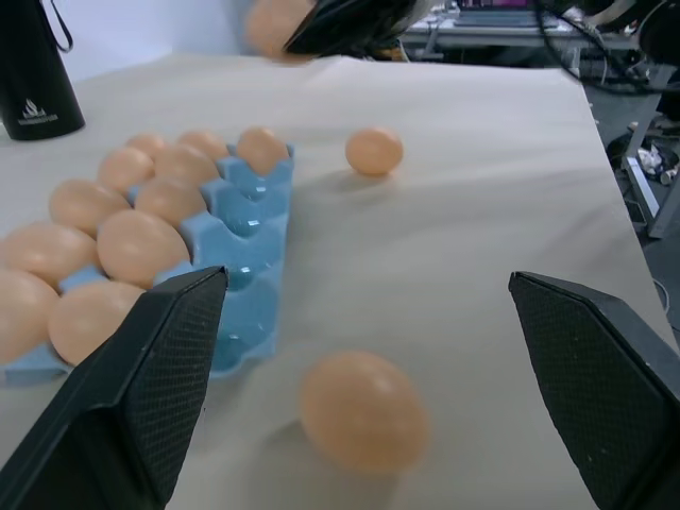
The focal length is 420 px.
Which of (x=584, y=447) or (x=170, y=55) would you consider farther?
(x=170, y=55)

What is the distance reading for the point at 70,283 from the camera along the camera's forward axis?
0.19 m

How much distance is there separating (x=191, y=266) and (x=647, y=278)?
25.9 cm

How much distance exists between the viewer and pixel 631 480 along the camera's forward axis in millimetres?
62

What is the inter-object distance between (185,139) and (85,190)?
0.10 m

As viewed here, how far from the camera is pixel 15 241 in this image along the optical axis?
0.634 feet

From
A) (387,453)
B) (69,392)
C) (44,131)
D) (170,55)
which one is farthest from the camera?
(170,55)

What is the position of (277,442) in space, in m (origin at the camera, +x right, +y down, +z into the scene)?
(-0.024, 0.072, 0.160)

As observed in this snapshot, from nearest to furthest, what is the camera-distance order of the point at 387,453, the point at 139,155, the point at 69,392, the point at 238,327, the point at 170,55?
the point at 69,392
the point at 387,453
the point at 238,327
the point at 139,155
the point at 170,55

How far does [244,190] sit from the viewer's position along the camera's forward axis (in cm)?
29.7

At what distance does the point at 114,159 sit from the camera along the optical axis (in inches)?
10.92

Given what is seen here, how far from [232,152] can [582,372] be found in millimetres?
306

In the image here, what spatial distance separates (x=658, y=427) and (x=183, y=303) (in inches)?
3.02

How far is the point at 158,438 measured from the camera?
0.07 meters

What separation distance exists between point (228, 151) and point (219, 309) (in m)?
0.26

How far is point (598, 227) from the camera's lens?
0.960 feet

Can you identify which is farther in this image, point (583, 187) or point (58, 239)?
point (583, 187)

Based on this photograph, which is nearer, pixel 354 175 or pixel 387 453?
pixel 387 453

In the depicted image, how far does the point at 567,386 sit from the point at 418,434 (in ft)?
0.24

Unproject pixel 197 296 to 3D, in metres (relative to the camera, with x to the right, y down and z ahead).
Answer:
(-0.028, 0.008, 0.082)

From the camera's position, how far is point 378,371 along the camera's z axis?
0.479ft

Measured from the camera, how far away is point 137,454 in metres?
0.06

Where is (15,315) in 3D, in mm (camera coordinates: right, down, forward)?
(-130, 24, 164)
